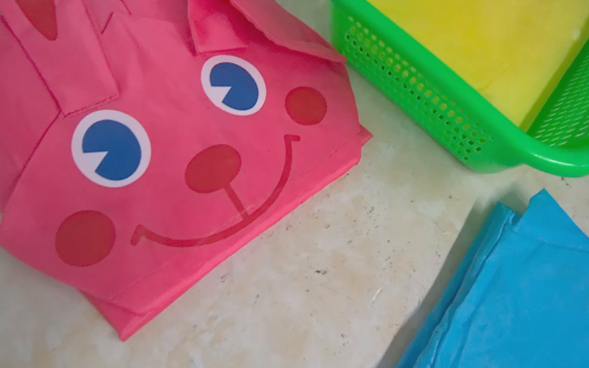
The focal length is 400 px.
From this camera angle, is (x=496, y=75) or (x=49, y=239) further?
(x=496, y=75)

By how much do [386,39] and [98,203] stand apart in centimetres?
21.2

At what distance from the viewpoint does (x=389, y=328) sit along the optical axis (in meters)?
0.290

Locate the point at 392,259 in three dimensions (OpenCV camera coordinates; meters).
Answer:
(0.076, 0.054, 0.305)

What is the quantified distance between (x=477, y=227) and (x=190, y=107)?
0.244 meters

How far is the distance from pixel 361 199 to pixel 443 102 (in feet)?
0.299

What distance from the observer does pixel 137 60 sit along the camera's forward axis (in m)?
0.306

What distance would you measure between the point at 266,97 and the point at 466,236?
19.1 cm

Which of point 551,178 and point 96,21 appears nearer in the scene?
point 96,21

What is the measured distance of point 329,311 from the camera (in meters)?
0.286

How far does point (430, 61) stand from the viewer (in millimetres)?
248

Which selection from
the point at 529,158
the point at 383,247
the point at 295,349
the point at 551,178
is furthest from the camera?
the point at 551,178

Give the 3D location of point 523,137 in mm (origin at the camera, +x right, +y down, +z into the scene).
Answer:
(141, -26, 241)

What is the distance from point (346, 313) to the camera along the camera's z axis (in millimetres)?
288

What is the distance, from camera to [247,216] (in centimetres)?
28.6

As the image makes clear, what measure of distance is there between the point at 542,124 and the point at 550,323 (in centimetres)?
14.8

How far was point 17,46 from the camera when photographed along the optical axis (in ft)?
0.956

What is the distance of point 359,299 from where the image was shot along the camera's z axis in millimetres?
293

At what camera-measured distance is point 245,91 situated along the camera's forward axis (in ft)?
1.038

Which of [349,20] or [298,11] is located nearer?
[349,20]

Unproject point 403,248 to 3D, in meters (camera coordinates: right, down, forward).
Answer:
(0.086, 0.047, 0.309)

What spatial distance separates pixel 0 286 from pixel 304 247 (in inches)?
7.74

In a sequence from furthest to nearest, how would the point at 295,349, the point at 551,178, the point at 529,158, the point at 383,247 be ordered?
the point at 551,178, the point at 383,247, the point at 295,349, the point at 529,158
